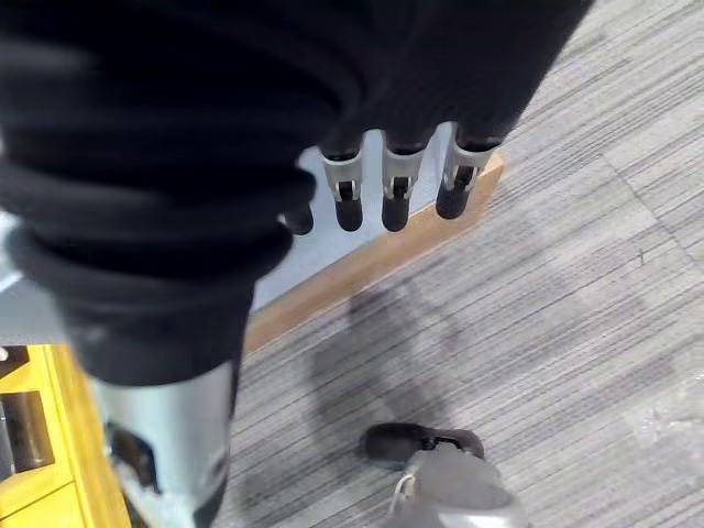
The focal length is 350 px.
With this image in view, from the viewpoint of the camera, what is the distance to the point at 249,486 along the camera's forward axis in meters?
0.595

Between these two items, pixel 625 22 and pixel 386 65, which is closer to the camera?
pixel 386 65

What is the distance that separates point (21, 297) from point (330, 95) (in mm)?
208

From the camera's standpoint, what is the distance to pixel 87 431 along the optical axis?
0.454 metres

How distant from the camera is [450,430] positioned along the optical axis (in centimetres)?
53.6

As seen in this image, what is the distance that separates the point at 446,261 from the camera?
1.910ft

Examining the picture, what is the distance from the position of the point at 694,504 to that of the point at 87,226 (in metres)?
0.723

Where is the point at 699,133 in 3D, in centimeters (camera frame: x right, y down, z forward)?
(56.0, -22.8, 52.7)

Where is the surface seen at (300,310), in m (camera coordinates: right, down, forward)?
(-0.055, 0.047, 0.558)

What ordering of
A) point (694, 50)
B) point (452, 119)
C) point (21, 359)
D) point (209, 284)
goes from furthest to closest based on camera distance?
point (694, 50), point (21, 359), point (452, 119), point (209, 284)

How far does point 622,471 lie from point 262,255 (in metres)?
0.640

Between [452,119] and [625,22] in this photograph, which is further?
[625,22]

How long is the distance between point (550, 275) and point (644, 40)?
0.430 metres

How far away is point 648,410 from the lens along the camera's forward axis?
486 millimetres

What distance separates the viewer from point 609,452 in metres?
0.489

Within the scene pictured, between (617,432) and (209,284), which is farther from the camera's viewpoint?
(617,432)

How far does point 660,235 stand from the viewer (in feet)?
1.708

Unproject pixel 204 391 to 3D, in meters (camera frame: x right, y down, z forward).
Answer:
(-0.027, 0.023, 0.072)

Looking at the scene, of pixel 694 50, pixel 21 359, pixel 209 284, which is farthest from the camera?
pixel 694 50

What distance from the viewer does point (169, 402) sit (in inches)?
2.77

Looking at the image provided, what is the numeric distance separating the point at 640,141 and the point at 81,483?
931mm

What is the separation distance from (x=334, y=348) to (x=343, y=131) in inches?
20.99

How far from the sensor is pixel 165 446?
2.96 inches
